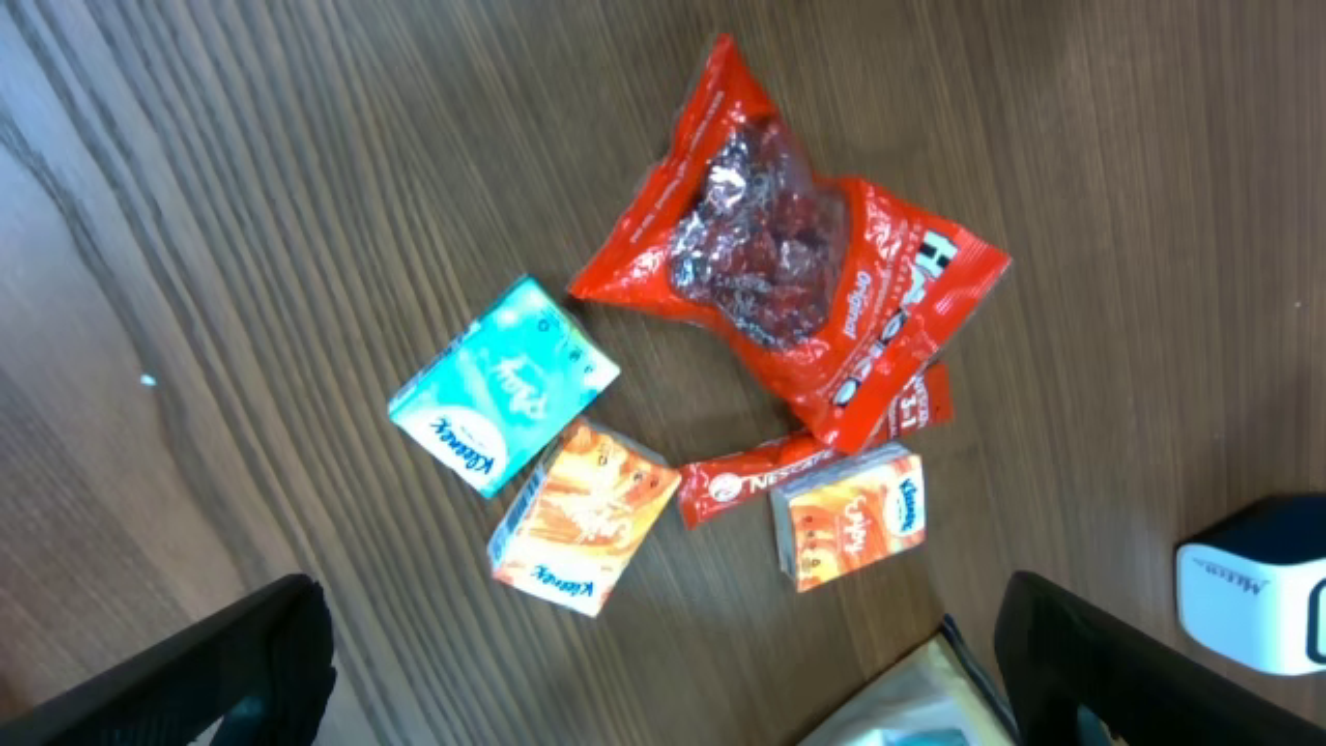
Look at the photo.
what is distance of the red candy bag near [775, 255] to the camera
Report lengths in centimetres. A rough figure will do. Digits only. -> 27
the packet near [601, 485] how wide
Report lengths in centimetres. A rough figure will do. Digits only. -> 5
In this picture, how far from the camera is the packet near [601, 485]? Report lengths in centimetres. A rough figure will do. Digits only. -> 28
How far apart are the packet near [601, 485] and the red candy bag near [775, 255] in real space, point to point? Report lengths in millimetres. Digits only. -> 116
